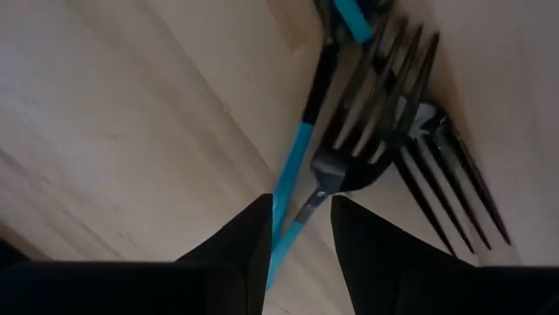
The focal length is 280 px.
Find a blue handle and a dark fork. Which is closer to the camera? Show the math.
Blue handle: at (280, 250), depth ≈ 13.4 cm
Dark fork: at (344, 169), depth ≈ 9.9 cm
Depths: 9.9 < 13.4
Answer: dark fork
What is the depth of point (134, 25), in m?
0.089
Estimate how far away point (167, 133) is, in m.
0.109
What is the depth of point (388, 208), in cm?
11.1
